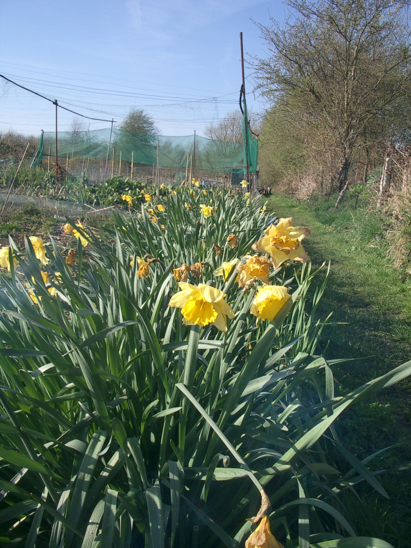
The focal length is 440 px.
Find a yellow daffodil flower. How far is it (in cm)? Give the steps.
Position in the image: (202, 305)
Edges: (175, 293), (232, 318)
Span in the image = √((232 - 175)² + (318 - 293)²) = 62 px
Real span ≈ 9.2 cm
Distance from the camera = focal length × real span / span in the image = 440 × 9.2 / 62 = 65.3 cm
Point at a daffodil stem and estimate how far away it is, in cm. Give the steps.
Position in the image: (187, 383)
Edges: (181, 460), (195, 325)
Span in the image = √((195 - 181)² + (460 - 325)²) = 136 px
Real span ≈ 20.1 cm
Distance from the camera = focal length × real span / span in the image = 440 × 20.1 / 136 = 65.0 cm
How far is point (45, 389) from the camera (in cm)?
70.0
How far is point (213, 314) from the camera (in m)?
0.66
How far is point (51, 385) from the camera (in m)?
0.70
